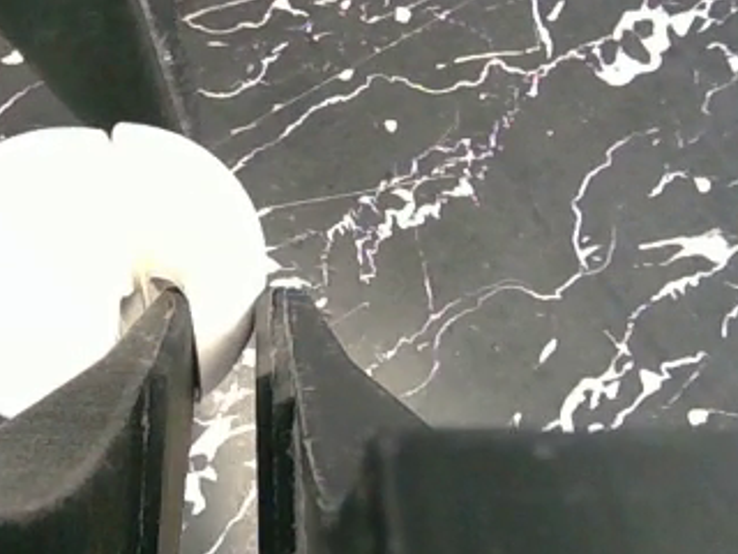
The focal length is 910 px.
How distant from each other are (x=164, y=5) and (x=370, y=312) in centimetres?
18.0

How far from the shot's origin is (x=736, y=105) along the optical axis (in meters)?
0.381

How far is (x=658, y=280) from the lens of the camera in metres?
0.358

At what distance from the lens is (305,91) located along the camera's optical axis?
13.71 inches

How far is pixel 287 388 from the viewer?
0.098m

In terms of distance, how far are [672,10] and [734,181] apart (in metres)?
0.077

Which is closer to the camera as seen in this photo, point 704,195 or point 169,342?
point 169,342

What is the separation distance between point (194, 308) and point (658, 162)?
0.904 ft

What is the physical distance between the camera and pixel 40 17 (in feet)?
0.613

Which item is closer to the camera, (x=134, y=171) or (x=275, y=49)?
(x=134, y=171)

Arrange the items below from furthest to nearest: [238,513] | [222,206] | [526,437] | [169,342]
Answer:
[238,513], [222,206], [169,342], [526,437]

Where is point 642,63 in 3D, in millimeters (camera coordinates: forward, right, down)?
(378, 111, -88)

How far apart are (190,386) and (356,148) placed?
23.0 centimetres

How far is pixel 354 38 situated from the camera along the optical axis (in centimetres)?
35.7

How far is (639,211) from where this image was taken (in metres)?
0.363

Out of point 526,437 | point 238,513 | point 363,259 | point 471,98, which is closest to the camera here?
point 526,437

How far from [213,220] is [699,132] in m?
0.291

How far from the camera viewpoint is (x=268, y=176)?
33.8 centimetres

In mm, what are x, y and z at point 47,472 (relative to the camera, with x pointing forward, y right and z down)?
(72, -26, 16)

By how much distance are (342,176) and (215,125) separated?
2.04 inches

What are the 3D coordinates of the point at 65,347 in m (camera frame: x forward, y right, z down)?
(0.129, -0.044, 0.010)

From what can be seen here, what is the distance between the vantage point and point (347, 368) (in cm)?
10.6

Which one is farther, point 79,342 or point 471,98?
point 471,98
